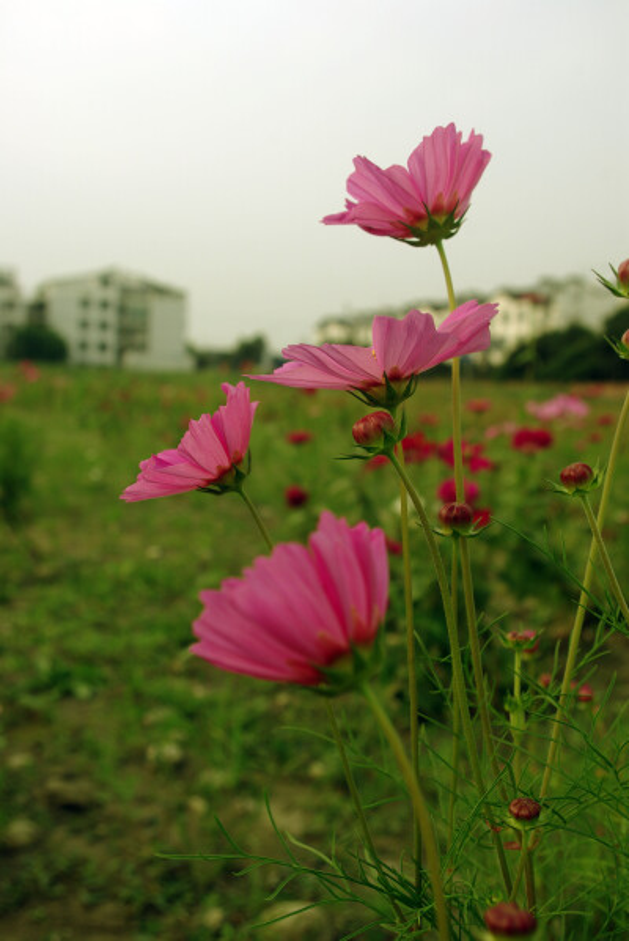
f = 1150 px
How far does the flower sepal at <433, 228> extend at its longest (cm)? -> 2.1 centimetres
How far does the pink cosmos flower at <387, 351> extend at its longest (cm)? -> 7.2 centimetres
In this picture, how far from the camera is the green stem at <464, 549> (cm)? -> 32.6 centimetres
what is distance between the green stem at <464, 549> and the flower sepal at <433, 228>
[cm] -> 9.6 centimetres
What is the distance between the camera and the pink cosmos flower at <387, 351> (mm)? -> 324 millimetres
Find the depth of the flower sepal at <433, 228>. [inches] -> 13.5 inches
